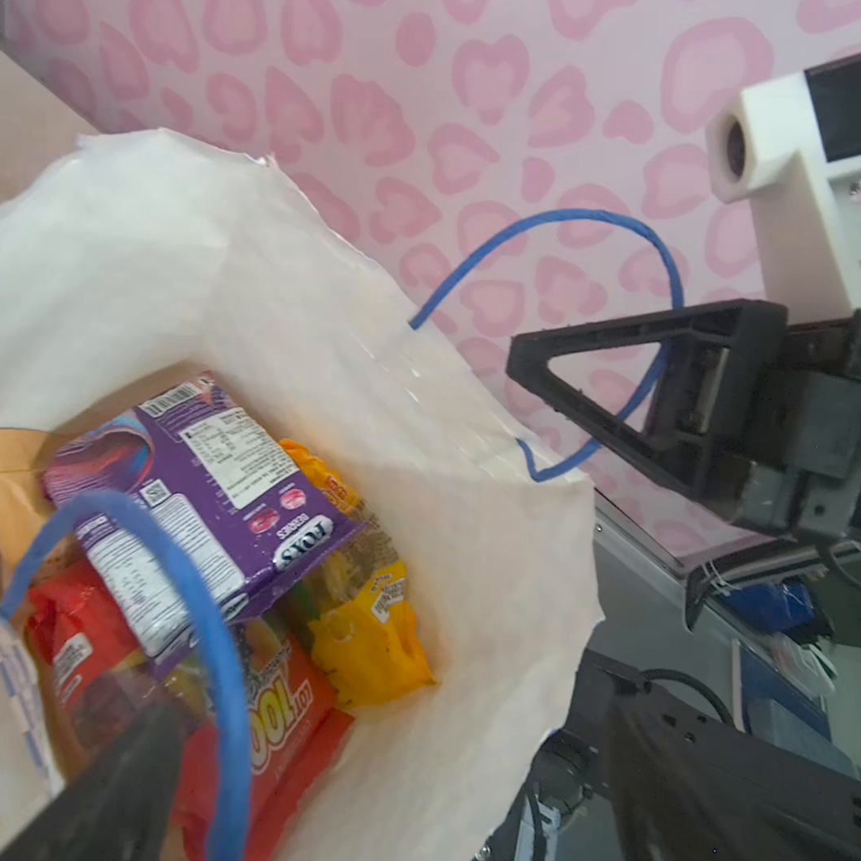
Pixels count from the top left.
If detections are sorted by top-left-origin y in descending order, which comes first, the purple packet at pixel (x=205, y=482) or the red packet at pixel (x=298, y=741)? the red packet
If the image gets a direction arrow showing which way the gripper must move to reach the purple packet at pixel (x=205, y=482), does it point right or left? left
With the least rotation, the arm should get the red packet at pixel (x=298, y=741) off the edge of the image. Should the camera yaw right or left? right
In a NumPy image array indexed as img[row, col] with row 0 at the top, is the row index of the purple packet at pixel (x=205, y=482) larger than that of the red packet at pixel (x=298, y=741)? no
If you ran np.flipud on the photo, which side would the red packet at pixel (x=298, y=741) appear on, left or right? left
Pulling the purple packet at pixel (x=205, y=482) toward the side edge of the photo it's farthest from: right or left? right
